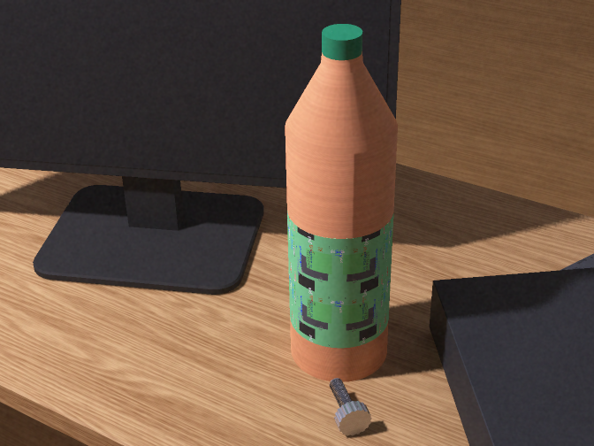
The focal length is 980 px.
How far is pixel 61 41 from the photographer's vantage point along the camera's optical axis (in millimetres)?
923

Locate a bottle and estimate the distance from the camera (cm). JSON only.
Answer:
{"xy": [340, 214], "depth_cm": 76.3}

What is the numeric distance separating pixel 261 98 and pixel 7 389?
1.159 feet

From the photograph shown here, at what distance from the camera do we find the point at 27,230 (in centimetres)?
106.4

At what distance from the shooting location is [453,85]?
268.4 centimetres

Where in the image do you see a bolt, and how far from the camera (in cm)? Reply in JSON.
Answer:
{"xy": [349, 411], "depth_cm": 79.8}

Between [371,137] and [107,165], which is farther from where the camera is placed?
[107,165]

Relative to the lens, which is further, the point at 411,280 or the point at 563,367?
the point at 411,280

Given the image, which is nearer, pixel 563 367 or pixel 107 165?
pixel 563 367

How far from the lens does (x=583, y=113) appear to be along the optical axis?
8.328 feet

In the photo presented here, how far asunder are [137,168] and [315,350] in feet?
0.925

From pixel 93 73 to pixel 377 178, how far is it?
33.4cm

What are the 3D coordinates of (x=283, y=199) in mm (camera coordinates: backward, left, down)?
(-1107, 15, -26)

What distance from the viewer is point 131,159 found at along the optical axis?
98.7cm

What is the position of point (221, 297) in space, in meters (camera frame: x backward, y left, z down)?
(-0.963, 0.074, 0.074)

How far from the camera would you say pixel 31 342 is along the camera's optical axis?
91.2 centimetres

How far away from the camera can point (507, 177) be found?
2.294 m

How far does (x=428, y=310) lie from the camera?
94.4cm

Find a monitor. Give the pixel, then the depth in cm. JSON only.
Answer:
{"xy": [126, 114], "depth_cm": 95.8}

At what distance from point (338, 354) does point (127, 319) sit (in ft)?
0.725
